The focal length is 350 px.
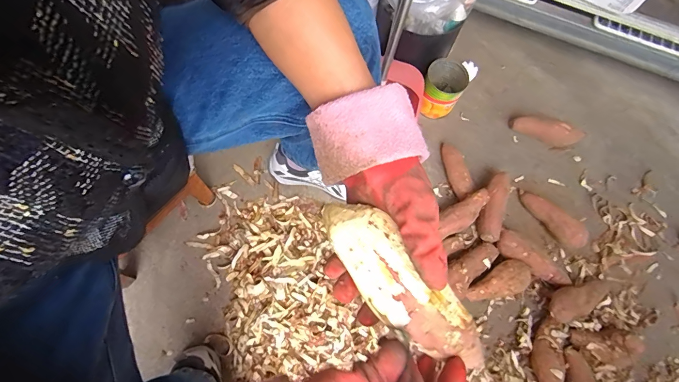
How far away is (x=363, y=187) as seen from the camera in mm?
302

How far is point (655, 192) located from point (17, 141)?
3.869 ft

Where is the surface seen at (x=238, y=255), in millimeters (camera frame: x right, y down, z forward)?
(-224, 142, 764)

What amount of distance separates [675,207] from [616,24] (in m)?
0.474

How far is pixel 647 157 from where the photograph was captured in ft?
2.997

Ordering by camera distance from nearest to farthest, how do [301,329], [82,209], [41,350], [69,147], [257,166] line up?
[69,147] → [82,209] → [41,350] → [301,329] → [257,166]

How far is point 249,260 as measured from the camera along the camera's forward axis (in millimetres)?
755

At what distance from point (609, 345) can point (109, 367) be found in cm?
86.3

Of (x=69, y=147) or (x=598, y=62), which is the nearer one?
(x=69, y=147)

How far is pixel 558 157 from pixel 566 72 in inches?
11.25

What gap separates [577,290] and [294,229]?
0.623 m

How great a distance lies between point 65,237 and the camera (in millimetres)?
169

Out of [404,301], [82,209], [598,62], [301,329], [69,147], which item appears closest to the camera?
[69,147]

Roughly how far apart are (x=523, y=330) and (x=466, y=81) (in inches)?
22.86

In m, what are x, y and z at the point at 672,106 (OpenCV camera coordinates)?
(0.914, -0.232, 0.950)

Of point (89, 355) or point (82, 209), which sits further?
point (89, 355)

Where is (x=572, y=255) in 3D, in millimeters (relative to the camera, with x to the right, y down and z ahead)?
(547, 150, 811)

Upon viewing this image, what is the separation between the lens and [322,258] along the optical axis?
765mm

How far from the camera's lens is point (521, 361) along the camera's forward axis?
724 millimetres

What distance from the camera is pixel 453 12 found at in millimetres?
761

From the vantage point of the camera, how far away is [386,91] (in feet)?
0.988

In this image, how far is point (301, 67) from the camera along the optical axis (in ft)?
1.045

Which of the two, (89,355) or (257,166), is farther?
(257,166)
